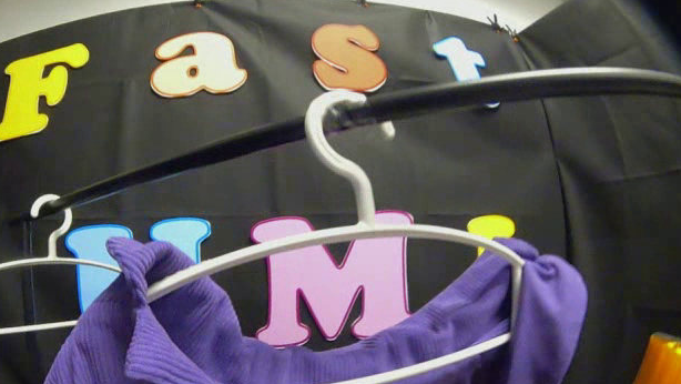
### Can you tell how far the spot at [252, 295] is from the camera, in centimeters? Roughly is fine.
67

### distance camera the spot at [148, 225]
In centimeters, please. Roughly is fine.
65

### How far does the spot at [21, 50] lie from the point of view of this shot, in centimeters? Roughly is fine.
67

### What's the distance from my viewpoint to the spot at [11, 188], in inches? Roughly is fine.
22

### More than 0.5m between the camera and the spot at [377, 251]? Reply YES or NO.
YES

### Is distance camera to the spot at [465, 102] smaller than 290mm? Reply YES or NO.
YES

